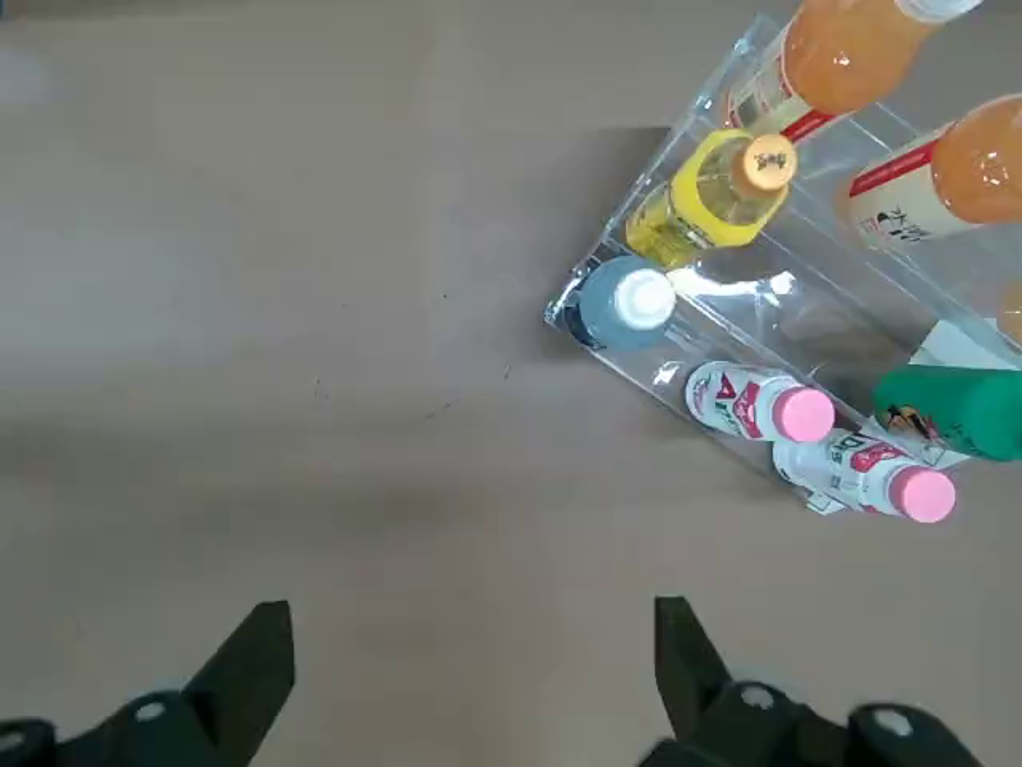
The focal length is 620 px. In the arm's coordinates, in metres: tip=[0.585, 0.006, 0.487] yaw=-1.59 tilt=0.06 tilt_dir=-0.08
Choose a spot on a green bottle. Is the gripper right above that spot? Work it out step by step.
Green bottle: at (963, 408)
Going straight down, the gripper lands at: (505, 413)
Offset right in the picture ≈ 0.328 m
Offset up in the picture ≈ 0.021 m
Picture right, in the arm's axes = (cos(yaw), sin(yaw)) = (cos(-1.59), sin(-1.59)) = (-0.019, -1.000)
Picture up, in the arm's axes = (-sin(yaw), cos(yaw)) = (1.000, -0.019)
Move = offset right × picture right + offset up × picture up = 0.328 × (-0.019, -1.000) + 0.021 × (1.000, -0.019) = (0.015, -0.328) m
New position = tip + move = (0.585, 0.006) + (0.015, -0.328) = (0.600, -0.322) m
Distance to move = √(0.015² + (-0.328)²) = 0.328 m
Lined up (within 0.02 m)? 0.328 ≥ 0.02, so no
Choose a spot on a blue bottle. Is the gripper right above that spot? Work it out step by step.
Blue bottle: at (626, 299)
Going straight down, the gripper lands at: (505, 413)
Offset right in the picture ≈ 0.084 m
Offset up in the picture ≈ 0.097 m
Picture right, in the arm's axes = (cos(yaw), sin(yaw)) = (cos(-1.59), sin(-1.59)) = (-0.019, -1.000)
Picture up, in the arm's axes = (-sin(yaw), cos(yaw)) = (1.000, -0.019)
Move = offset right × picture right + offset up × picture up = 0.084 × (-0.019, -1.000) + 0.097 × (1.000, -0.019) = (0.095, -0.086) m
New position = tip + move = (0.585, 0.006) + (0.095, -0.086) = (0.680, -0.080) m
Distance to move = √(0.095² + (-0.086)²) = 0.128 m
Lined up (within 0.02 m)? 0.128 ≥ 0.02, so no
